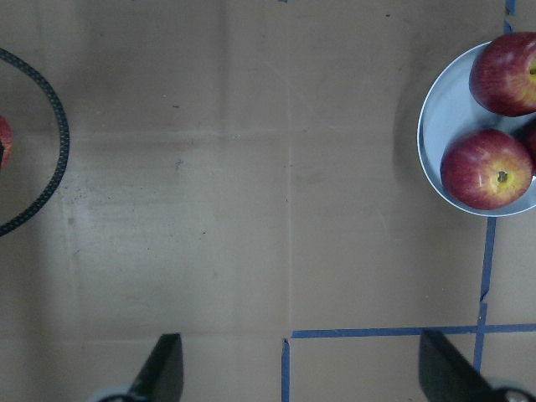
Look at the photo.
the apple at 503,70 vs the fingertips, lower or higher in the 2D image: higher
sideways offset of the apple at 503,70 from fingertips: 7.8 inches right
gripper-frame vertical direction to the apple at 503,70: up
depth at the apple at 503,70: 13.8 inches
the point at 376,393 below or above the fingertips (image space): below
